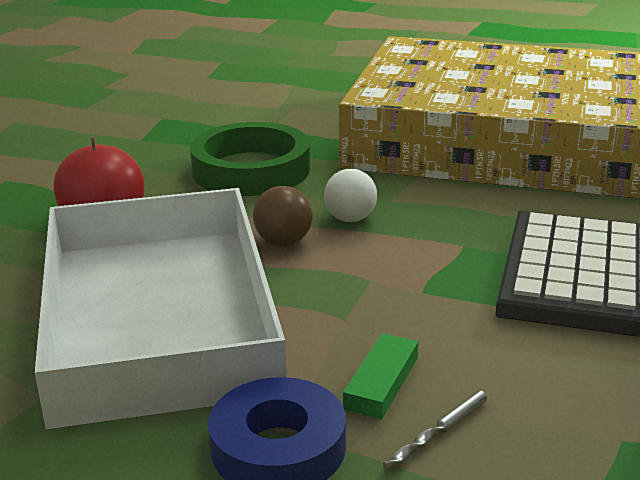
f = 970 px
- Compute the norm of the vector from the tray at (152, 305) to the block at (380, 376). Use m.
- Best guess: 0.169 m.
- Am I right that the point at (180, 354) is closer to the camera than the tray at (152, 305), or not? Write 1 for yes and 0 for no.
- 1
- Depth order question: does the point at (342, 286) come after the block at (380, 376) going away from the camera? Write 1 for yes and 0 for no.
- 1
- Which object has the greater depth, the point at (428, 30) or the point at (267, 445)?
- Farther: the point at (428, 30)
- In the actual world, the point at (428, 30) is how far from the point at (154, 304)? Use m.
- That's roughly 0.656 m.
- How far from the camera would you say the point at (154, 304) is? Use m.
- Roughly 0.625 m.
- What is the distance between the camera and the point at (312, 254)? Use m.
- Approximately 0.685 m.
- How far into the scene is the point at (227, 80), counting from the camera? Use m.
- Approximately 1.014 m.
